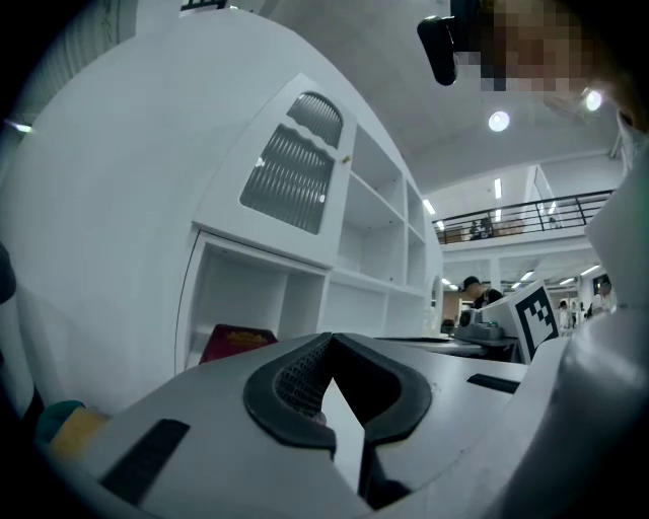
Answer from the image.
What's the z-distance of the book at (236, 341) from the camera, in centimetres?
roughly 28.6 centimetres

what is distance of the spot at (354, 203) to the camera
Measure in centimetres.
roughly 60.8 centimetres

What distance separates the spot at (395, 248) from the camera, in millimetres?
roughly 669 millimetres

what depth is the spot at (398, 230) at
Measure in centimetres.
roughly 68.0 centimetres

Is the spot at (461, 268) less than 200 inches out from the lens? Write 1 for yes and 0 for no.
1

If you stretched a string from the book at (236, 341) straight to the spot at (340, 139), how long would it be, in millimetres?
roughly 628 millimetres

